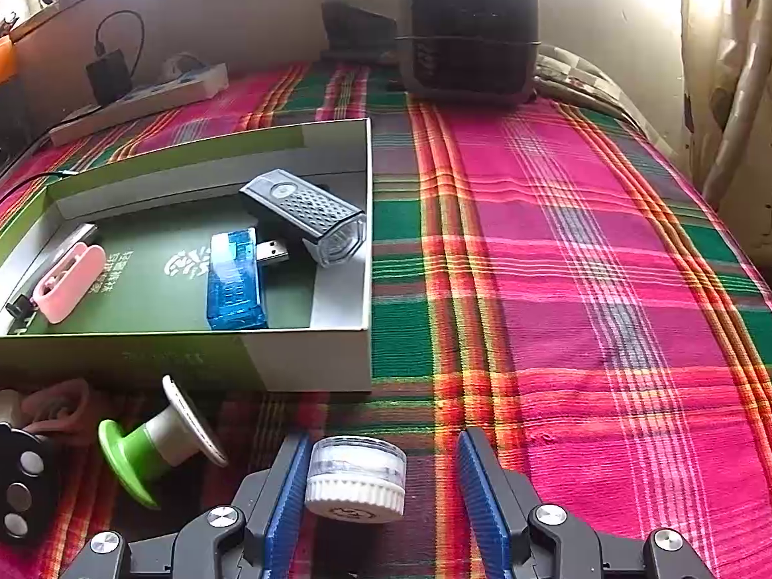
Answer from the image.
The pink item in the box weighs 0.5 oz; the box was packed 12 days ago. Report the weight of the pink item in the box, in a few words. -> 0.5 oz
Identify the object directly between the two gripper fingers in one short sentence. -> It is a small round container with a clear top and a white ridged base.
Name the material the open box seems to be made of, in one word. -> Cardboard
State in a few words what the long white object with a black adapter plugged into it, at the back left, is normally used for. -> Powering several electrical devices
